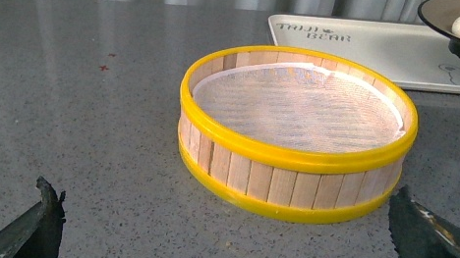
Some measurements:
Tell me whether the basket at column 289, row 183 sits left of the fingers.
no
By how much should the gripper move forward to bring its tips level with the basket? Answer in a sentence.
Along the gripper's pointing direction, the basket lies ahead of the fingertips by 15.8 cm.
